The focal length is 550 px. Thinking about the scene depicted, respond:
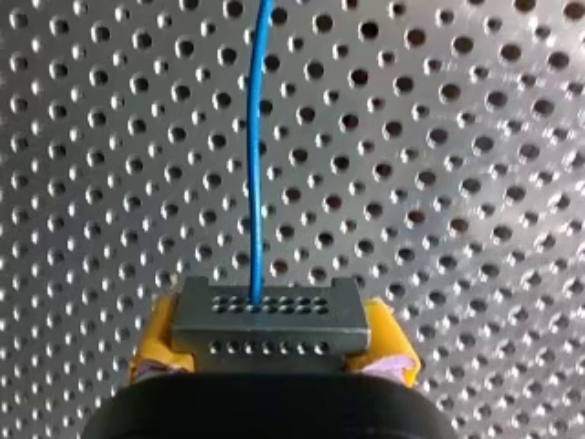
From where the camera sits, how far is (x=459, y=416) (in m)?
0.301

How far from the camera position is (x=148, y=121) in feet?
0.866

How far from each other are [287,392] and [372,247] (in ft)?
0.659

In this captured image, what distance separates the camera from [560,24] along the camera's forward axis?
23.6 cm

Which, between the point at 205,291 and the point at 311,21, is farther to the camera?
the point at 311,21

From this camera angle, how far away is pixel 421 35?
9.59 inches

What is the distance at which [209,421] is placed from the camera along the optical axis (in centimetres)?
7.4

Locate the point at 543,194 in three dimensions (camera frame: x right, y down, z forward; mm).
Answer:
(114, -11, 259)

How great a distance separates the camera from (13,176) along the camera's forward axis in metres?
0.280

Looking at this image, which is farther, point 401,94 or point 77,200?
point 77,200

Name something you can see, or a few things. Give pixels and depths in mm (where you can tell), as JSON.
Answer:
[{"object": "blue cable", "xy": [253, 138]}, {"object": "dark grey connector", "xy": [267, 315], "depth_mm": 117}, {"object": "perforated tabletop", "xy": [496, 183], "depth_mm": 259}]

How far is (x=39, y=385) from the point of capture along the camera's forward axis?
323 mm

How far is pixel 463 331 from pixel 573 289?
0.055 metres

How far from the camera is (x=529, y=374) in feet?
0.947

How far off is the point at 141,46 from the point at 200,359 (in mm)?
185

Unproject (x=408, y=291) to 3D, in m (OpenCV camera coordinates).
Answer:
(0.058, 0.036, 0.280)

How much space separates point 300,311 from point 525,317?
199 millimetres
